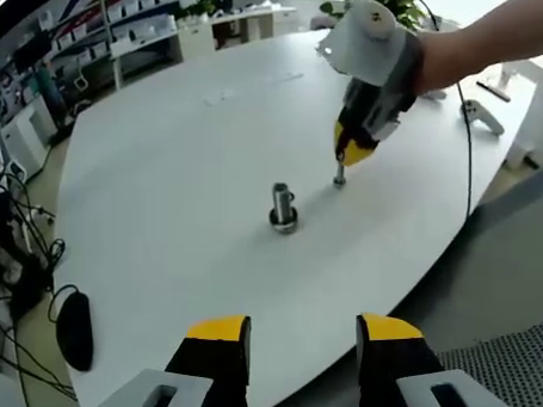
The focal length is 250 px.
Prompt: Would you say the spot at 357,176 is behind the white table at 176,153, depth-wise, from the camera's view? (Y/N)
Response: N.

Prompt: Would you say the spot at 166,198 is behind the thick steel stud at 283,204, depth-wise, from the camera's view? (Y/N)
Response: Y.

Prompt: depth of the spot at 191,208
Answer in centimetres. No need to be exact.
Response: I'd estimate 37 cm.

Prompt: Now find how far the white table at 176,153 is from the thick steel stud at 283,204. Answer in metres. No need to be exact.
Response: About 0.29 m, straight-line.

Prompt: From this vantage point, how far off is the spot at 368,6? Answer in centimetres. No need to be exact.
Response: 15 cm from the camera.

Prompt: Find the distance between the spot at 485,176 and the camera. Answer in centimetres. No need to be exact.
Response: 35 cm, roughly.

